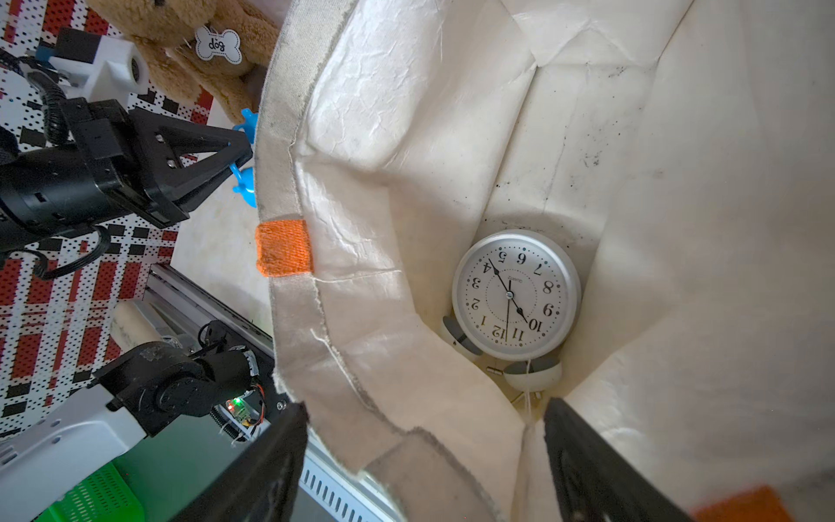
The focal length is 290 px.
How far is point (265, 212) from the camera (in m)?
0.198
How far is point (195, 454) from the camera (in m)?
0.464
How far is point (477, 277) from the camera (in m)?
0.267
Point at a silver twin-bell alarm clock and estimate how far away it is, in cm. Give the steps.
Location: (516, 293)
Opposite edges: (486, 353), (544, 237)
Span in the image = sqrt((544 - 486)^2 + (353 - 237)^2) = 130 px
Physical span ≈ 10.5 cm
Distance from the camera = focal length * physical span / span in the image = 290 * 10.5 / 130 = 23.4 cm
